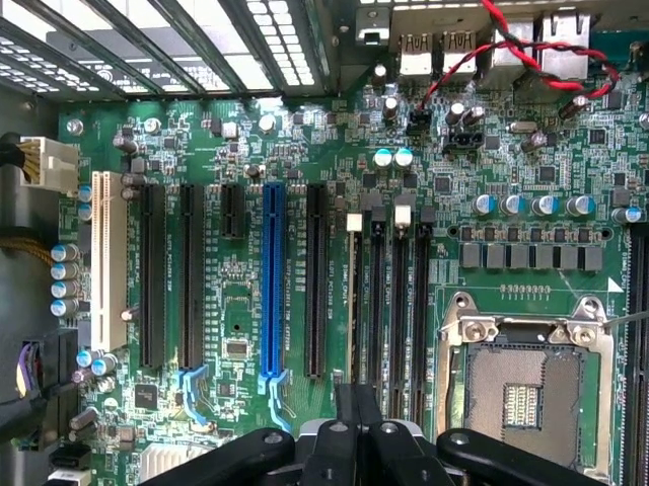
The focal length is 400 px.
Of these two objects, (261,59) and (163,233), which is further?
(163,233)

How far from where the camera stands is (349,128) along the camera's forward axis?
0.190 metres

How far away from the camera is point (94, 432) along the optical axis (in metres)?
0.206

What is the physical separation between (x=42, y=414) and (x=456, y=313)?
0.181 m

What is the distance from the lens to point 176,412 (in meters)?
0.202

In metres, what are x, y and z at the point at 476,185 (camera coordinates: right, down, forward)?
(0.070, -0.029, 0.183)

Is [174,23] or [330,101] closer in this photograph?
[174,23]

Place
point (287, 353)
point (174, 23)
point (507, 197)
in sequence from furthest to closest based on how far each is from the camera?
point (287, 353) → point (507, 197) → point (174, 23)

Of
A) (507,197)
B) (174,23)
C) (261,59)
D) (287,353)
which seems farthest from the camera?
(287,353)

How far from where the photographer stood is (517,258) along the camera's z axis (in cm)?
17.6

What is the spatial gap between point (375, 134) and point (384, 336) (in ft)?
0.314

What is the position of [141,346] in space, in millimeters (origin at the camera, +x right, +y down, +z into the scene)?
(-88, 48, 193)

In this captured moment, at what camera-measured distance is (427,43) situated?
0.168m

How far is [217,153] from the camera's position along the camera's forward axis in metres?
0.197

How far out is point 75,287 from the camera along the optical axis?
0.668ft

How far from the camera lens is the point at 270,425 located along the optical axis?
196 millimetres

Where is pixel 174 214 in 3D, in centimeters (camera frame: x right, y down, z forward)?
(-7.5, -1.7, 19.9)

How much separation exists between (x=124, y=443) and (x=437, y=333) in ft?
0.555

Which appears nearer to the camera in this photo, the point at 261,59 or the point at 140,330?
the point at 261,59

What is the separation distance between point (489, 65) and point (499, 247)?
7.7cm

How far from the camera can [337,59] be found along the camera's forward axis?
17.4cm

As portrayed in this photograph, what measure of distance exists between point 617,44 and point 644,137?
1.66 inches

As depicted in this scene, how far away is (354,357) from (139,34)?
15.7cm
